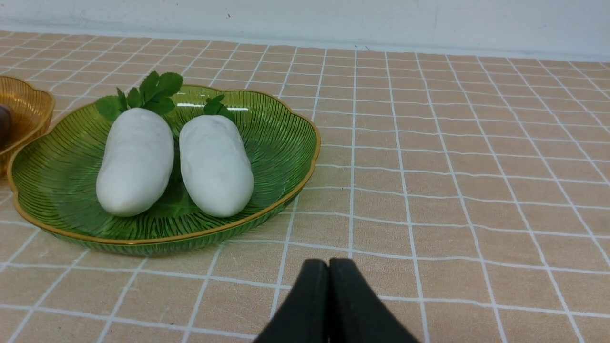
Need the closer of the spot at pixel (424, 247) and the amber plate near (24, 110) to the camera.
The spot at pixel (424, 247).
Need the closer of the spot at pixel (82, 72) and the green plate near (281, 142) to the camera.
The green plate near (281, 142).
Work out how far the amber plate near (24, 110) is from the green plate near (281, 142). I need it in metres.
0.281m.
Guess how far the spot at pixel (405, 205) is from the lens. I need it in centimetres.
38.0cm.
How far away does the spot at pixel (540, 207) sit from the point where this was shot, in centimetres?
38.5cm.
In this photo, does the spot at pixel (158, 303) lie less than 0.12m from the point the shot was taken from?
No.
